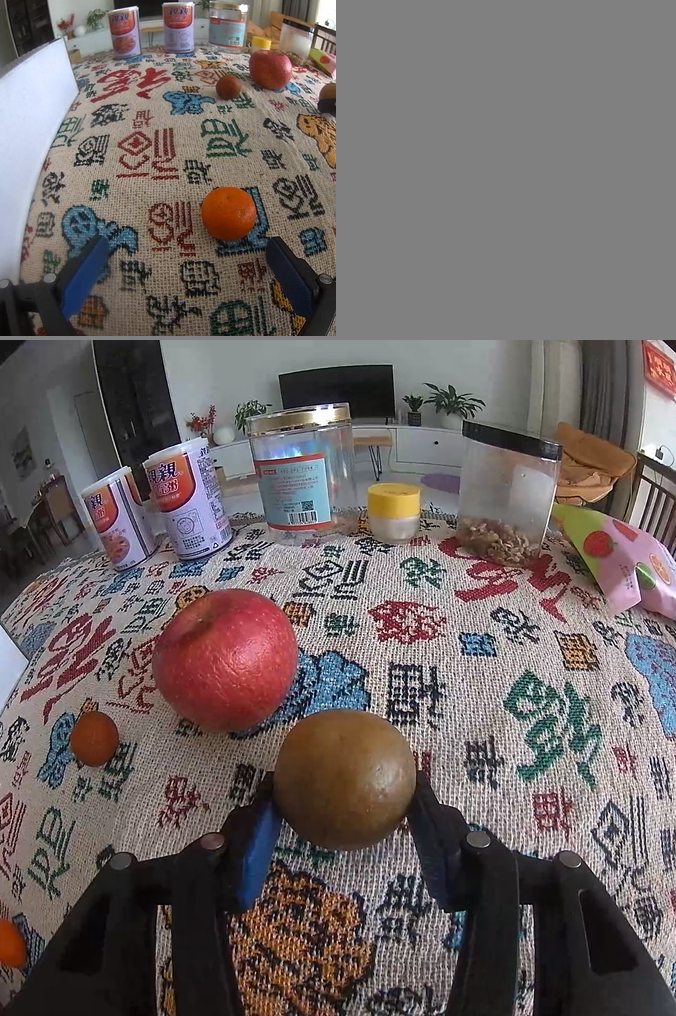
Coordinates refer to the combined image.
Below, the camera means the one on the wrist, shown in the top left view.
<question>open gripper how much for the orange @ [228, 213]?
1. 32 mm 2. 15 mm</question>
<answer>1</answer>
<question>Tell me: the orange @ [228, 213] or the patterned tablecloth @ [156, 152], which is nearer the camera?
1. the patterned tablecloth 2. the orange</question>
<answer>2</answer>
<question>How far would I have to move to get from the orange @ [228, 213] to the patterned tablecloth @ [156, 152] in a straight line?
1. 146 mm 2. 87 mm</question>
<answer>2</answer>
